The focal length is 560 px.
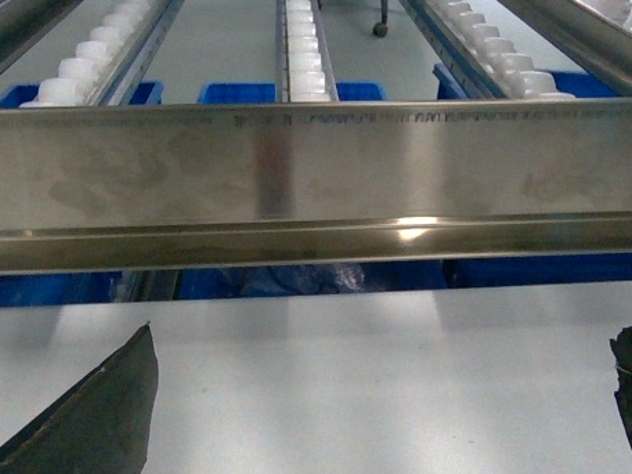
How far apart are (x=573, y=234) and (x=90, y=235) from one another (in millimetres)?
263

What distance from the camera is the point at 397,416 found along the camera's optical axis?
0.34 m

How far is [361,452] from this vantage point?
320mm

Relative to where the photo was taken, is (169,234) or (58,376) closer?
(169,234)

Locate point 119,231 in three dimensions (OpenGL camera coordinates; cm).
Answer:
(-10.3, 0.3, -29.5)

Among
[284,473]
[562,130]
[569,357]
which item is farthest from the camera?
[569,357]

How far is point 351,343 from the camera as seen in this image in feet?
1.23

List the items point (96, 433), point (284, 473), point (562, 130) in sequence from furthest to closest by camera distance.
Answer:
point (284, 473) → point (562, 130) → point (96, 433)

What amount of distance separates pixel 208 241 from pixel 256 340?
10.1cm

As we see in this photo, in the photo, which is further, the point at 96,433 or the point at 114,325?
the point at 114,325

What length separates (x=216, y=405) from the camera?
1.114ft

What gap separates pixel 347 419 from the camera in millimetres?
335

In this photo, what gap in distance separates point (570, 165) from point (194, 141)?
0.19 m

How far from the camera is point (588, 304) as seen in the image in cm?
40.2

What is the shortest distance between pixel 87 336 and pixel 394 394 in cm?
20.6

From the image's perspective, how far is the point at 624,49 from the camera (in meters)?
0.37

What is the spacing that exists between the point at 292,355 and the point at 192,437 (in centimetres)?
7.9

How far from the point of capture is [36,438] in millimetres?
75

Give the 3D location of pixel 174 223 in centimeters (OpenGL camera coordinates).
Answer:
(-7.2, 0.7, -28.8)

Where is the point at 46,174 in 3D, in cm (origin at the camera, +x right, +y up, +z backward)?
(-12.7, 2.9, -26.6)

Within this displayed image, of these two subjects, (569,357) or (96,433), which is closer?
(96,433)

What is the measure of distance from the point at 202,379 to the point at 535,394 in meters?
0.21

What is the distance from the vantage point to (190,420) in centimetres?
33.3
